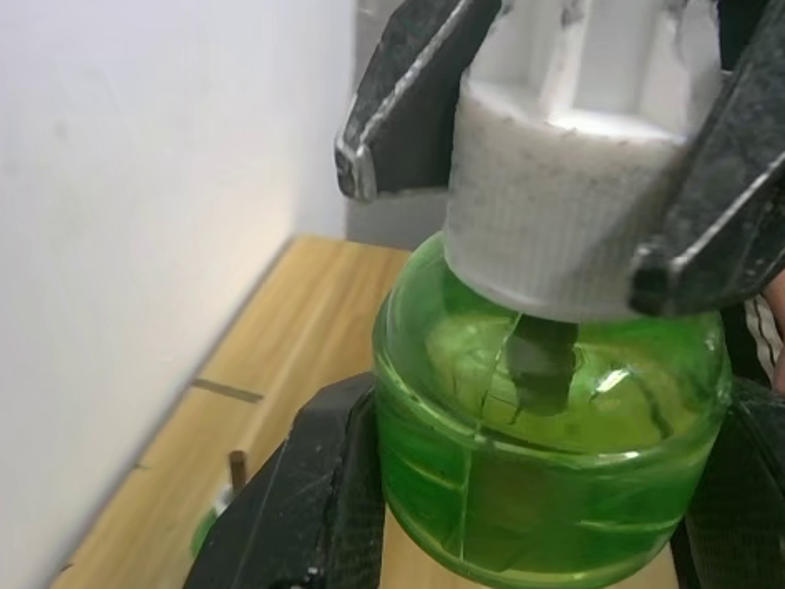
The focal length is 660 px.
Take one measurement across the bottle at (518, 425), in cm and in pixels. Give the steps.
Actual size ≈ 3.7 cm
Edge pixels: (377, 386), (700, 477)
Apparent size = √((700 − 377)² + (477 − 386)²) = 336 px
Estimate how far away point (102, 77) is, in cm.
27.6
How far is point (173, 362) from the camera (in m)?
0.395
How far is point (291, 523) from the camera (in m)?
0.062
